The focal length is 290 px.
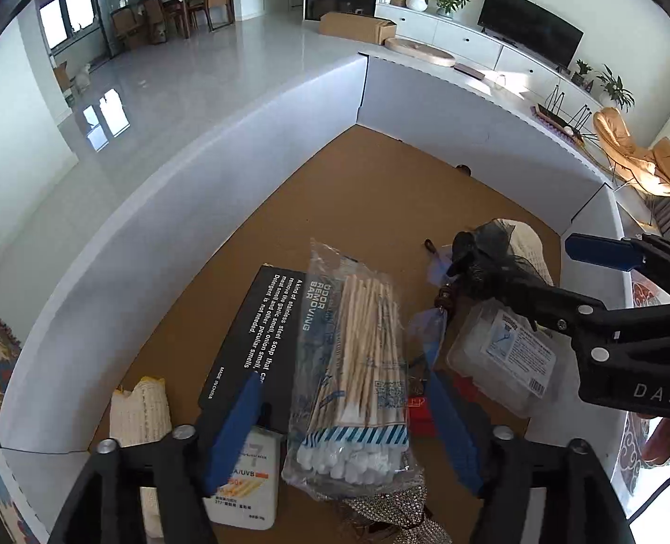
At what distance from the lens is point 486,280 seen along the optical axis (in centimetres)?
17.5

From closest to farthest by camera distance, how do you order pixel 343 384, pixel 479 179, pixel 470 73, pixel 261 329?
1. pixel 343 384
2. pixel 261 329
3. pixel 479 179
4. pixel 470 73

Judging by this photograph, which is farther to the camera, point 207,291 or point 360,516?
point 207,291

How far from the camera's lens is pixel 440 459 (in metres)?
0.157

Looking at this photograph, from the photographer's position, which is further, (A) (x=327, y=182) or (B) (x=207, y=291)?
(A) (x=327, y=182)

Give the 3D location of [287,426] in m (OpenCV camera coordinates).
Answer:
(-0.024, 0.074, 0.124)

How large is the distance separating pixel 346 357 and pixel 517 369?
12.6 centimetres

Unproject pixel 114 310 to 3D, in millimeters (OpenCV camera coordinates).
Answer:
(-143, 21, 146)

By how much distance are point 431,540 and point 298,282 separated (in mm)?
178

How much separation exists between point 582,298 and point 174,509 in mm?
152

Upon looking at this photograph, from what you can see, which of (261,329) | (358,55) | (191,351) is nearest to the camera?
(261,329)

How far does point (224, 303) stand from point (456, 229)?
0.215 metres

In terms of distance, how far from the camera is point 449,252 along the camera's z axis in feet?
0.787

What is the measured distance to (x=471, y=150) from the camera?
276 mm

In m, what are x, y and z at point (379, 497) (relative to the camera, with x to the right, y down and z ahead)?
(0.022, 0.112, 0.111)

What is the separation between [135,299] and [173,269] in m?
0.037

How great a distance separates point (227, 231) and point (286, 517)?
0.222 meters

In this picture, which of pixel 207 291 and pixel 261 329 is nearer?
pixel 261 329

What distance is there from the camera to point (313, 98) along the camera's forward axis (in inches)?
8.99

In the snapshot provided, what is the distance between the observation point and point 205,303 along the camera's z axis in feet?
0.678

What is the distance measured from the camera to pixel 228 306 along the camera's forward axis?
0.676 feet

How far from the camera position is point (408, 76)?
0.821ft

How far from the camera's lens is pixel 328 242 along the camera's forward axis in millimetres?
239
